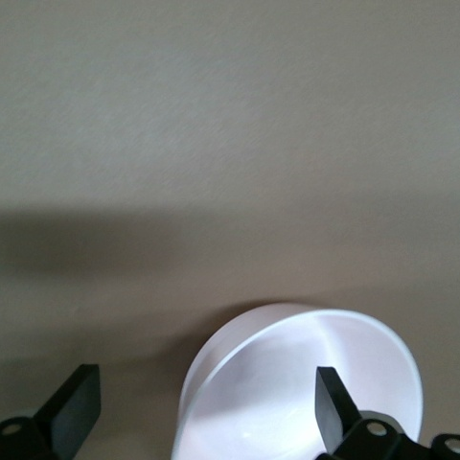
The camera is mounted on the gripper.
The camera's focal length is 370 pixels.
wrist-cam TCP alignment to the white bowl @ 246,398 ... Right: 2 centimetres, then down: 3 centimetres
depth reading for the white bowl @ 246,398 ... 20 centimetres
